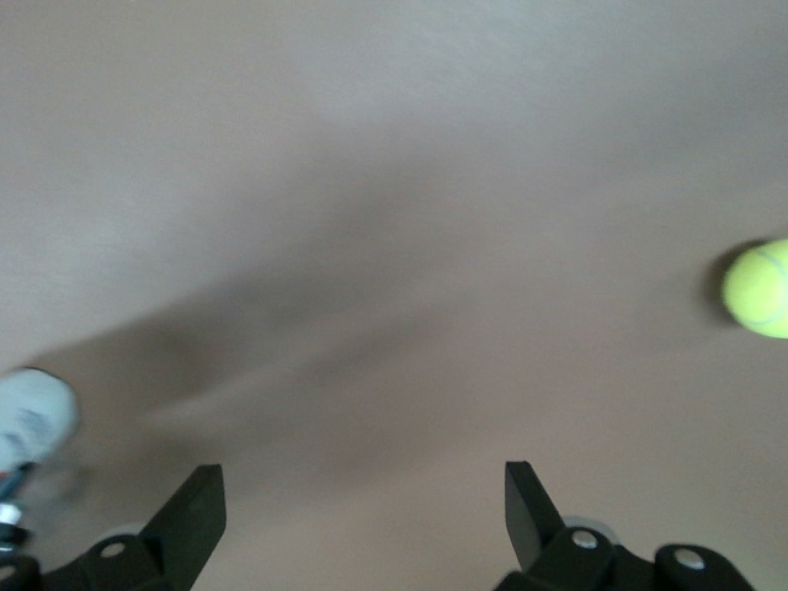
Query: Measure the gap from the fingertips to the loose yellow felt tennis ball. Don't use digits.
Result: Twenty-nine centimetres
